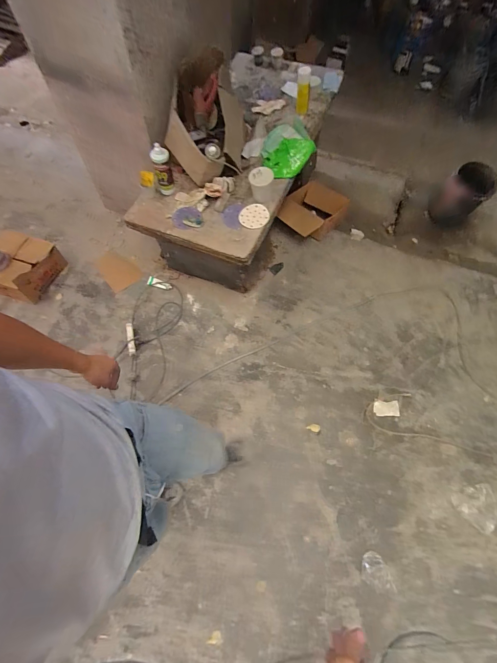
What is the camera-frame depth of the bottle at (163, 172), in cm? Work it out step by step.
Edge pixels: (157, 142), (166, 195)
True span across the view ≈ 26.7 cm
Span in the image = √((166 - 157)² + (195 - 142)²) = 54 px
Focal length ≈ 300 px
Distance from the camera = focal length × true span / span in the image = 300 × 26.7 / 54 = 148.3 cm
